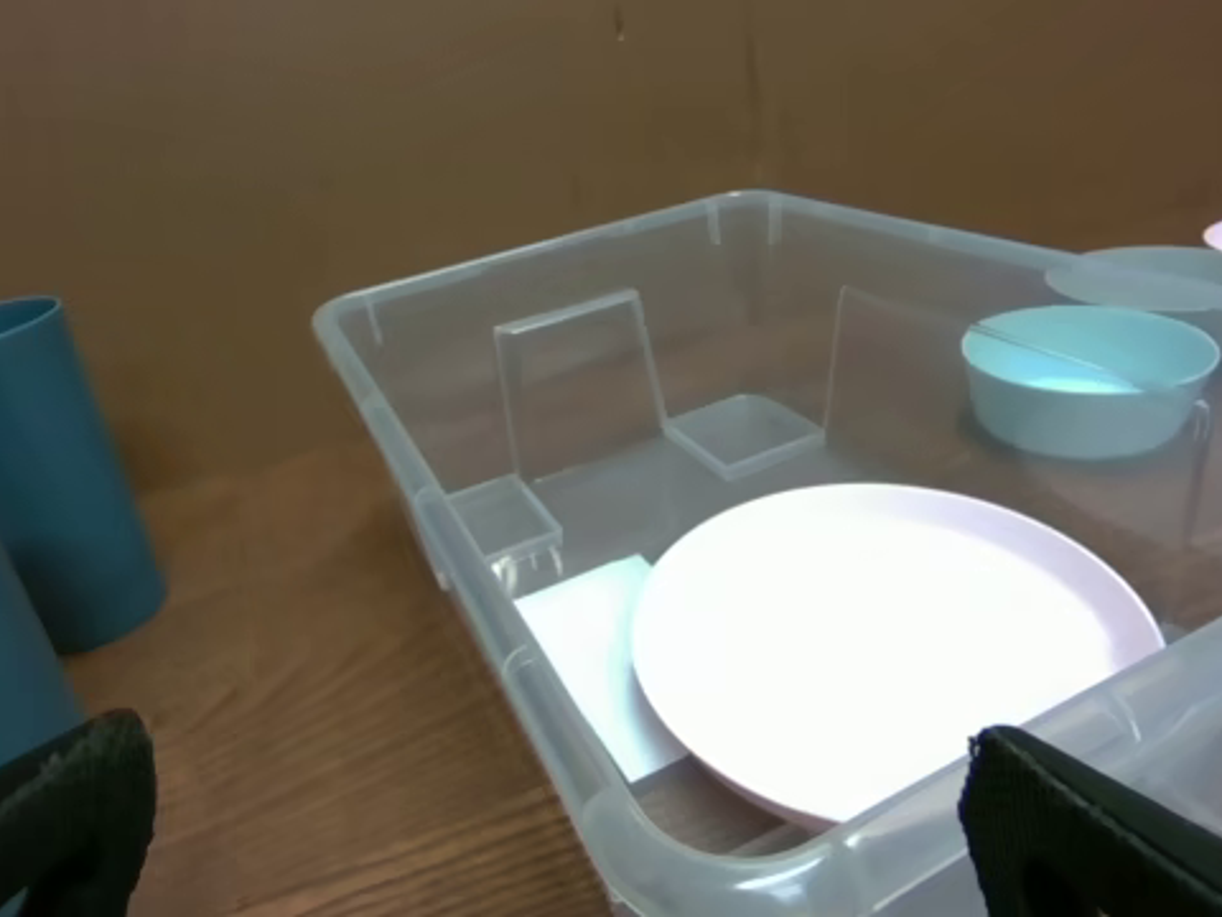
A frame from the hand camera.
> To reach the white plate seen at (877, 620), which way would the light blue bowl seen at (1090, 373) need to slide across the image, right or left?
Left
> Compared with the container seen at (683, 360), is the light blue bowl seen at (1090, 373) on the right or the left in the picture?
Right
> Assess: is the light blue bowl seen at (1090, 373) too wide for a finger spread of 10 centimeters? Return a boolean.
False
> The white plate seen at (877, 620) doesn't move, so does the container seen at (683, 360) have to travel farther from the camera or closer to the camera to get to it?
Closer
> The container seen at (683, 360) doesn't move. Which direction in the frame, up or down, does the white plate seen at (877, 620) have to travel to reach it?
Up
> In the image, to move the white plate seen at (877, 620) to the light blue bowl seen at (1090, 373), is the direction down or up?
Up
